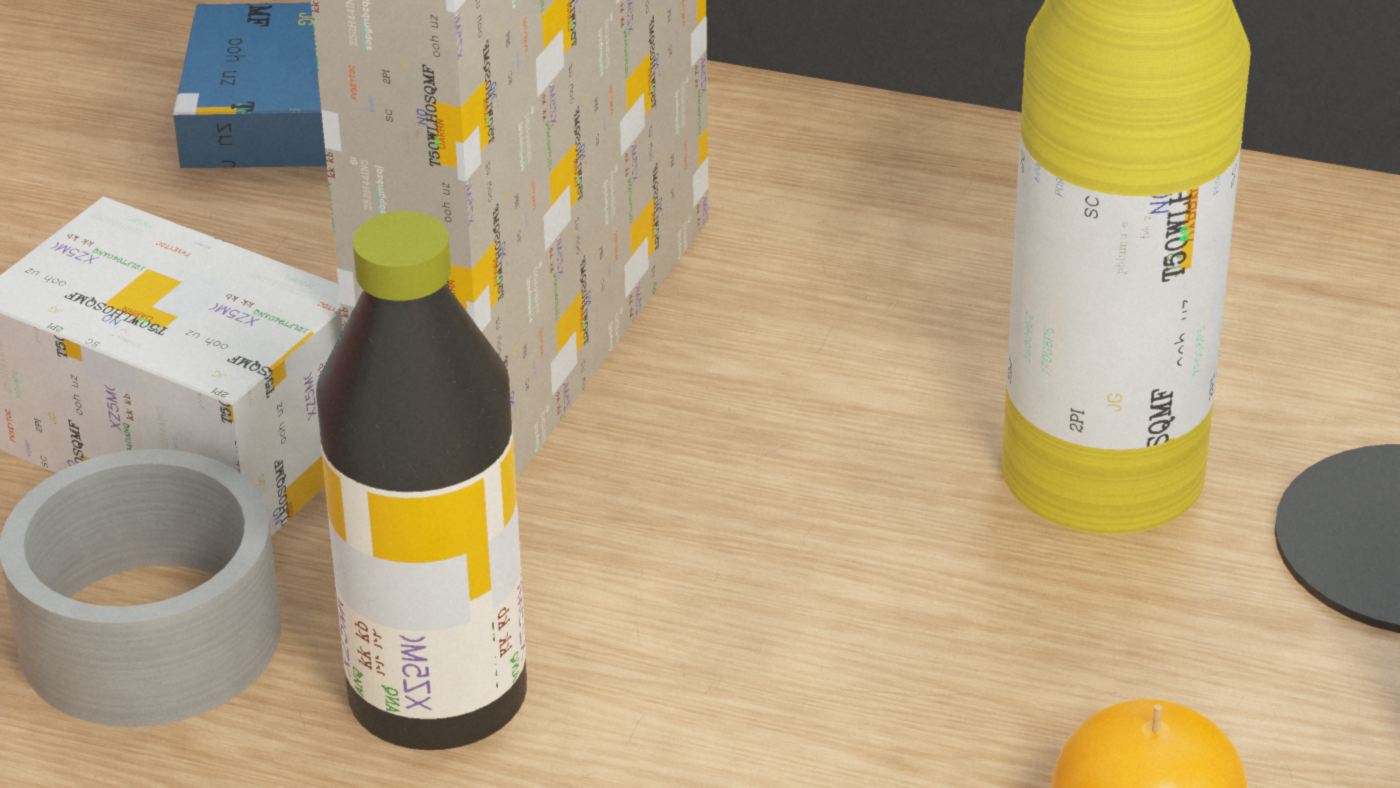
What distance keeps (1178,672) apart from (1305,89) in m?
0.479

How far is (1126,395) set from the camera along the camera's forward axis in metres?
1.181

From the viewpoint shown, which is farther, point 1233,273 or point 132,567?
point 1233,273

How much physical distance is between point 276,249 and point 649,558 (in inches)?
9.81

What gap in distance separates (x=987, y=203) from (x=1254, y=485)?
0.204m

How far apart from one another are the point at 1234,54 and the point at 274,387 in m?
0.357

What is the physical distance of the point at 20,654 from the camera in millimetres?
1162

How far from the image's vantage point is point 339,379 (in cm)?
106.1

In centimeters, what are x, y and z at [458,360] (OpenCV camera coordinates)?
(-7.6, -1.1, 105.5)

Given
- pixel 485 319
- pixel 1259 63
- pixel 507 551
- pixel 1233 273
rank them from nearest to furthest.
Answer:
1. pixel 507 551
2. pixel 485 319
3. pixel 1233 273
4. pixel 1259 63

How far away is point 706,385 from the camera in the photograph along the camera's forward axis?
1293 mm

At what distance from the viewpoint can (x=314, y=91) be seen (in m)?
1.409

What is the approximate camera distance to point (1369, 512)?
1.223 m

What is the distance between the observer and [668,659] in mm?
1171

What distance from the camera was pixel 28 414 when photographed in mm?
1243

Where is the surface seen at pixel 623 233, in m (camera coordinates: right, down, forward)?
(-0.030, -0.062, 1.291)

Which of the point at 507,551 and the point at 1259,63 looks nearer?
the point at 507,551
